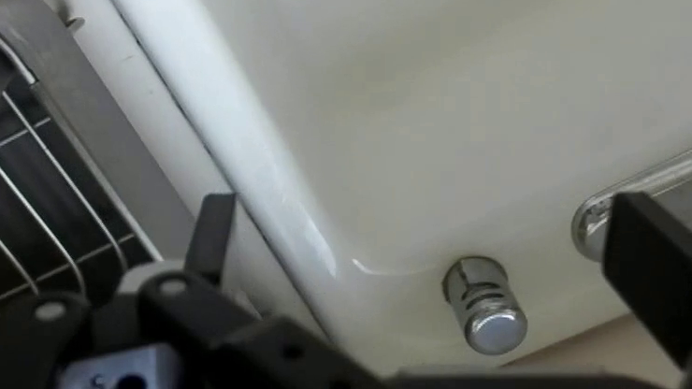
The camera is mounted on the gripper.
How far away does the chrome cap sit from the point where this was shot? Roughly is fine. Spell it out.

Forty-three centimetres

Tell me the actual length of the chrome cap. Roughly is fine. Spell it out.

Seven centimetres

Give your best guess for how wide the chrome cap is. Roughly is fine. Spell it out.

Four centimetres

